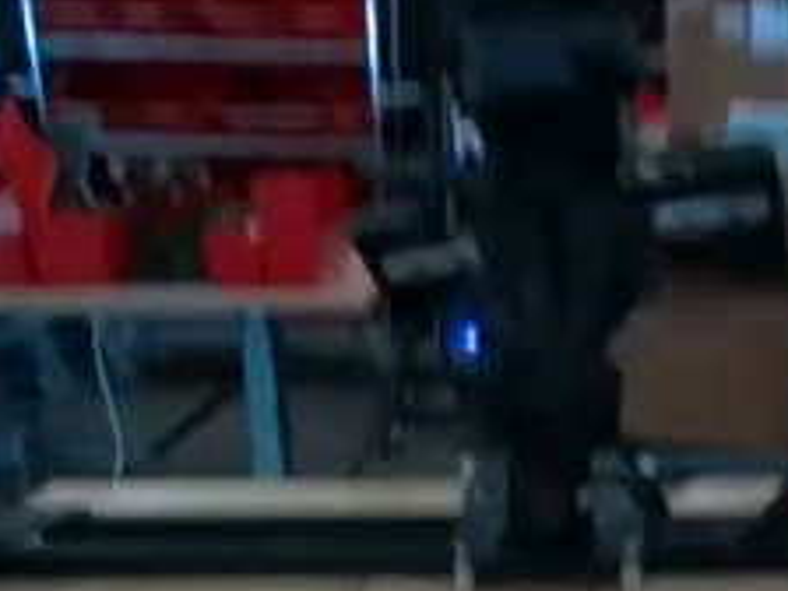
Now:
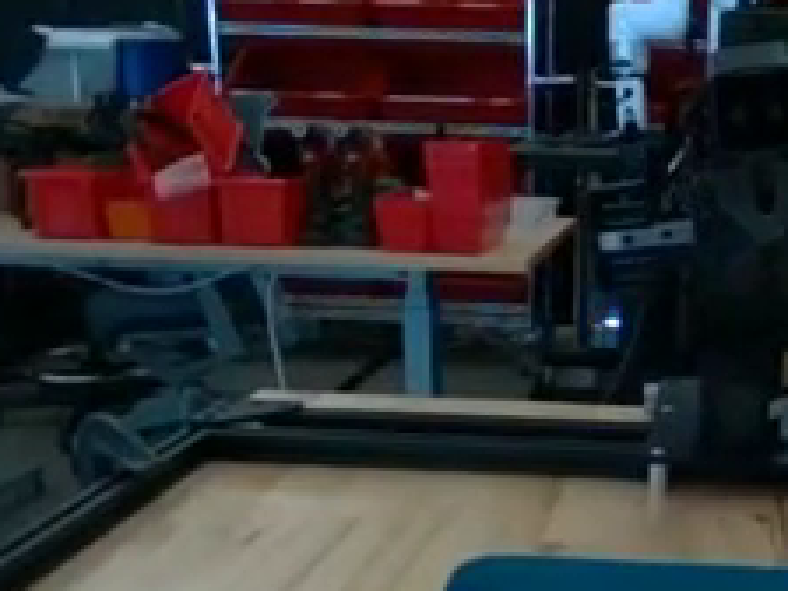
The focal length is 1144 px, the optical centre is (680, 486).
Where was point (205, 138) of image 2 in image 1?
[15, 176]
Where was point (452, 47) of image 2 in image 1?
[291, 61]
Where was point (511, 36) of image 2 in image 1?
[354, 46]
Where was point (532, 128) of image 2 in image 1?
[380, 141]
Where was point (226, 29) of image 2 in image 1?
[46, 47]
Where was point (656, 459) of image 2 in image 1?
[461, 559]
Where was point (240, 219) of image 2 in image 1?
[58, 258]
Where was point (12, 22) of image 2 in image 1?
out of view
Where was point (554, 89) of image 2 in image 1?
[400, 103]
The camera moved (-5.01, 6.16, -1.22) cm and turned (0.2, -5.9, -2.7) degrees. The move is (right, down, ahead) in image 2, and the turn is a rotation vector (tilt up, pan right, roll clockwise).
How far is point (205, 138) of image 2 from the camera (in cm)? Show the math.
Match in image 1: (15, 176)
Lens distortion: too large to triangulate
Estimated depth ≈ 227.3 cm
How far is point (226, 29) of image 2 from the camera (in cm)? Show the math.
Match in image 1: (46, 47)
Lens distortion: too large to triangulate
Estimated depth ≈ 366.3 cm
